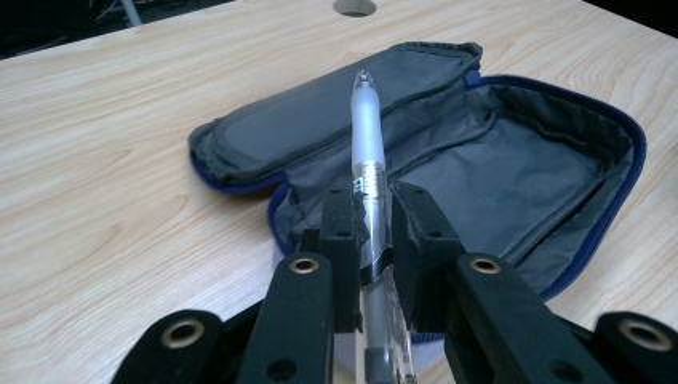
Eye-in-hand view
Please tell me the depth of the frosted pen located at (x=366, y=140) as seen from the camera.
5.2 in, roughly.
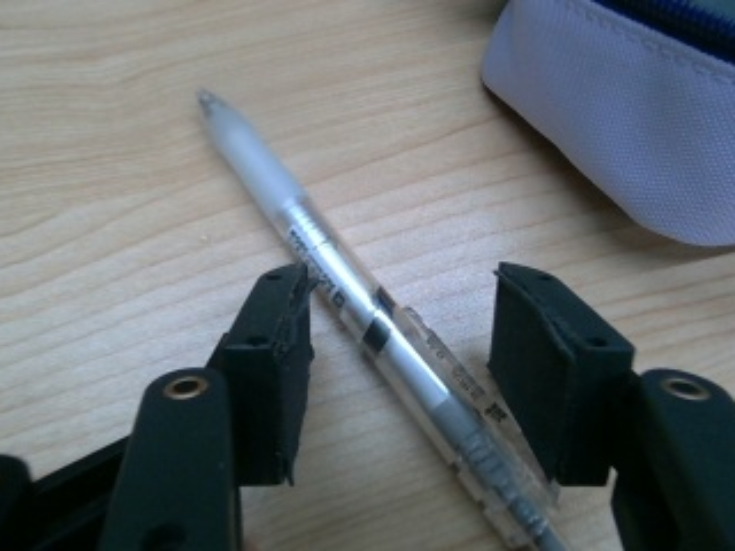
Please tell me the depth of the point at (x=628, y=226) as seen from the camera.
5.2 in, roughly.
